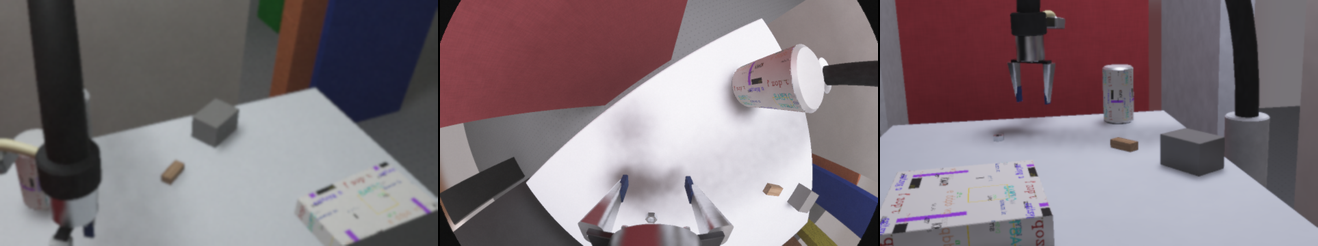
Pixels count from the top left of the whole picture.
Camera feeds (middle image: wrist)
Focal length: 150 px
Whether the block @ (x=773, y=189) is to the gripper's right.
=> Yes
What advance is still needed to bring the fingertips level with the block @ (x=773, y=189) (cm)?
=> Around 3.6 centimetres
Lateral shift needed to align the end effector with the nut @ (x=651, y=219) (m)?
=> Left: 0.011 metres
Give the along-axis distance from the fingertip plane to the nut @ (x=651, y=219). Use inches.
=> Around 1.9 inches
